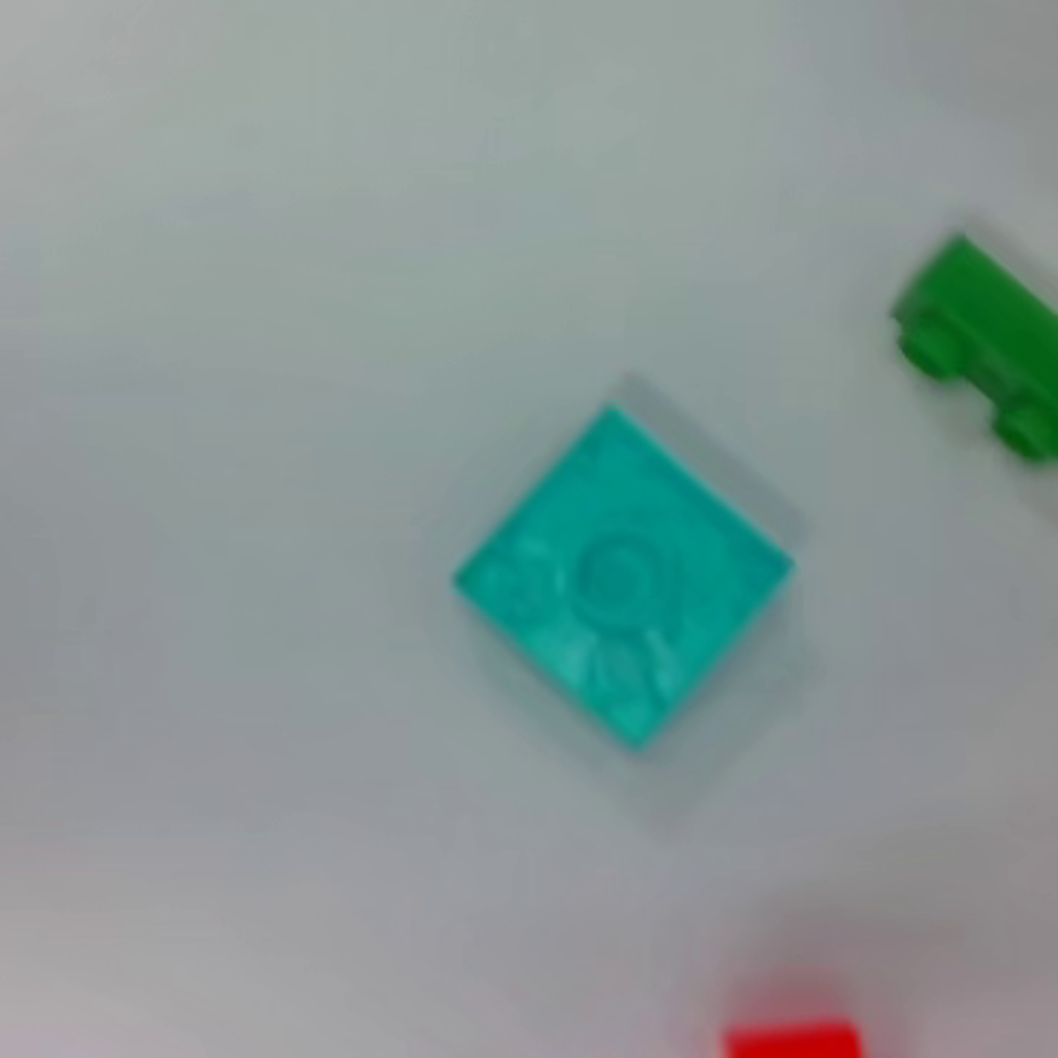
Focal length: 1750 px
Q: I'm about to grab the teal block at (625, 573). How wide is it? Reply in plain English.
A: About 1.2 inches.
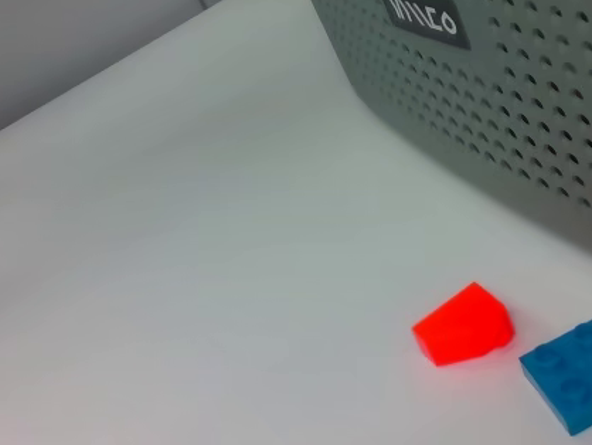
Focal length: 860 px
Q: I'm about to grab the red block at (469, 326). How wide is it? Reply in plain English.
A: About 0.9 inches.
